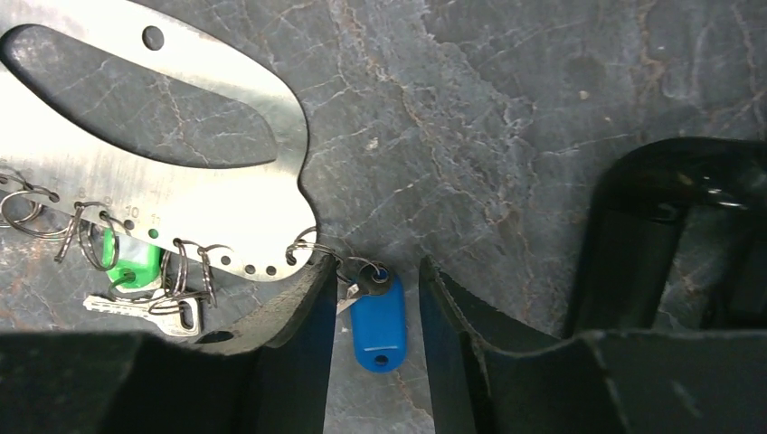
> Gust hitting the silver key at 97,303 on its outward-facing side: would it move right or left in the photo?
right
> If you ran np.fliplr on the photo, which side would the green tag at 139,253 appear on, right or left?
right
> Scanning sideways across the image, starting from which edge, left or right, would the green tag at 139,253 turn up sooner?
left
